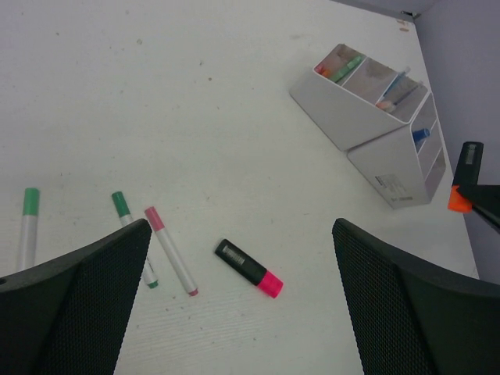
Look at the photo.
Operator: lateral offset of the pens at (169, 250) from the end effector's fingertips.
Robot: That's 9.6cm to the left.
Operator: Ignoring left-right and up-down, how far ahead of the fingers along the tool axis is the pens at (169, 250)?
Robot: Around 11.5cm to go.
